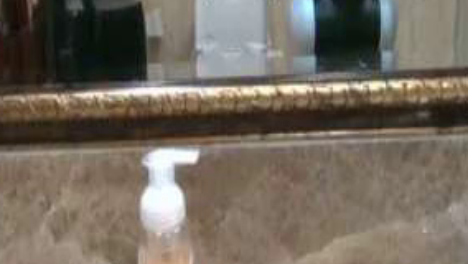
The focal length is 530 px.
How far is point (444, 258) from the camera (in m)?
0.493
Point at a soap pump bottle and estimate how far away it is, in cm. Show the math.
Location: (165, 256)
Edge pixels: (140, 245), (190, 245)
Apparent size = 190 - 140 = 50 px
Physical size: about 3.8 cm
Distance = focal length * physical size / apparent size = 530 * 3.8 / 50 = 40.3 cm
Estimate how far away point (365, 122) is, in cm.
47.6
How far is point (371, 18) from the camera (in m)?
1.027
